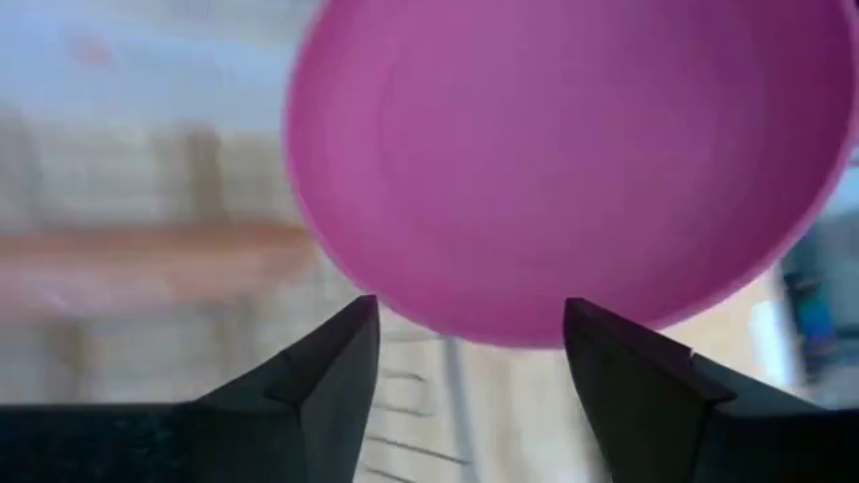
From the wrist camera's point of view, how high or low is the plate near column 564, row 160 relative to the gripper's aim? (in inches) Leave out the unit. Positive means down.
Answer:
-0.9
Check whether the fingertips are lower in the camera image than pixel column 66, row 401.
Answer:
Nope.
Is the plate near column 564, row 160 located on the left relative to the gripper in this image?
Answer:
Nope.
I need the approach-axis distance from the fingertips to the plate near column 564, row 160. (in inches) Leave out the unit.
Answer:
3.9
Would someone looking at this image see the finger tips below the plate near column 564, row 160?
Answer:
Yep.
